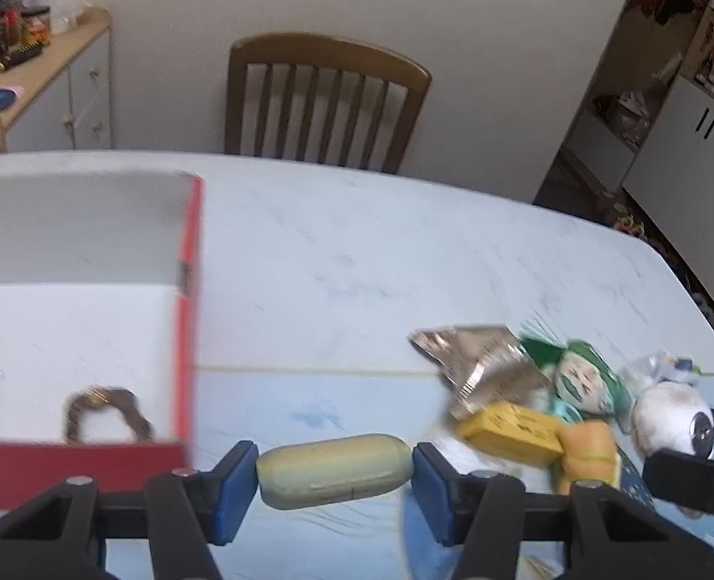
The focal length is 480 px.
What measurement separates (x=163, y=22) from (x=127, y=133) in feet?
1.044

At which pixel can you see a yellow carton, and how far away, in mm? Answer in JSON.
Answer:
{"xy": [511, 433], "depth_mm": 327}

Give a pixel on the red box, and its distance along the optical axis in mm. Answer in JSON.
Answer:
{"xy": [25, 462], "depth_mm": 175}

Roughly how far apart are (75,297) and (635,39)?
3.300 metres

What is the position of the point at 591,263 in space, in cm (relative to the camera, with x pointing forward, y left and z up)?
(59.4, -31.4, 4.1)

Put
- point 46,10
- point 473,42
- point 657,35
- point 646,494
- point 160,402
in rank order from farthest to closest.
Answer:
point 657,35 → point 473,42 → point 46,10 → point 646,494 → point 160,402

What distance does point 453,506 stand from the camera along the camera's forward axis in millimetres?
103

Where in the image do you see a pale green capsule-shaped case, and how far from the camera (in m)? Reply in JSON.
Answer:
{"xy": [334, 470], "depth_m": 0.141}

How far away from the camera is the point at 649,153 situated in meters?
2.289

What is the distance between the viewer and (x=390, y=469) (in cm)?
14.4

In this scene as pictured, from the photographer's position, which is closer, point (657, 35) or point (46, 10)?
point (46, 10)

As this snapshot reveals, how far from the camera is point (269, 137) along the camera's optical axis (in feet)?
3.676

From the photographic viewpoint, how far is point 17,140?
53.5cm

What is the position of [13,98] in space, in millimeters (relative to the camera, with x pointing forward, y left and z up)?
(538, 496, 299)

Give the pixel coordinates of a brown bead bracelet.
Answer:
(106, 413)

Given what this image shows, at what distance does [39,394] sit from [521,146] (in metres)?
1.391

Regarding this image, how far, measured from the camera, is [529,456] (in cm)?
33.6

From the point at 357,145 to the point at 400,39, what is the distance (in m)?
0.297

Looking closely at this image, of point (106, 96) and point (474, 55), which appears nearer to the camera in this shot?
point (106, 96)

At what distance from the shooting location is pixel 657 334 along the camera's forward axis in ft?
1.722

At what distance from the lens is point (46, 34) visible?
0.707 m

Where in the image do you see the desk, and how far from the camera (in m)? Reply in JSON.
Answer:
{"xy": [349, 247], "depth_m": 0.483}
